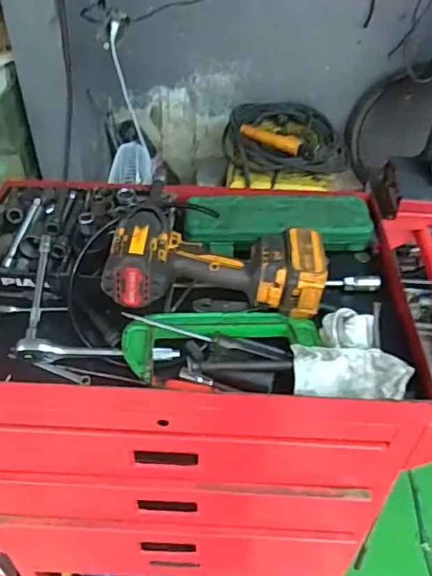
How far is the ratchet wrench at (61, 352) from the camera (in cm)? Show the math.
Edges: (16, 344), (180, 356)
True size across the view ~ 20.0 cm
Apparent size = sqrt((180 - 16)**2 + (356 - 344)**2) = 164 px
Focal length ~ 530 px
Distance = focal length * true size / apparent size = 530 * 20.0 / 164 = 64.6 cm
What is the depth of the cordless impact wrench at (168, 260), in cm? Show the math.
Edges: (107, 256), (327, 267)
True size across the view ~ 28.9 cm
Apparent size = sqrt((327 - 107)**2 + (267 - 256)**2) = 220 px
Distance = focal length * true size / apparent size = 530 * 28.9 / 220 = 69.6 cm
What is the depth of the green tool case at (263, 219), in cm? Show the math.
Edges: (184, 226), (374, 226)
True size across the view ~ 29.3 cm
Apparent size = 374 - 184 = 190 px
Distance = focal length * true size / apparent size = 530 * 29.3 / 190 = 81.7 cm
